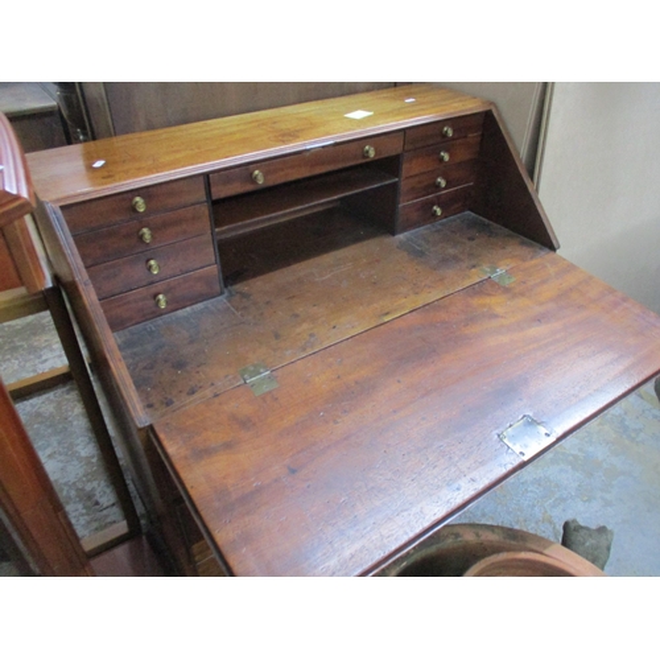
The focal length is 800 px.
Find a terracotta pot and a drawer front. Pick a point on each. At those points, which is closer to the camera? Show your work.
Terracotta pot: at (487, 555), depth ≈ 124.2 cm
Drawer front: at (302, 165), depth ≈ 140.8 cm
Depths: 124.2 < 140.8
Closer: terracotta pot
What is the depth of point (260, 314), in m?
1.42
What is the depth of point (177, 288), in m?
1.40
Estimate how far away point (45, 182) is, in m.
1.26
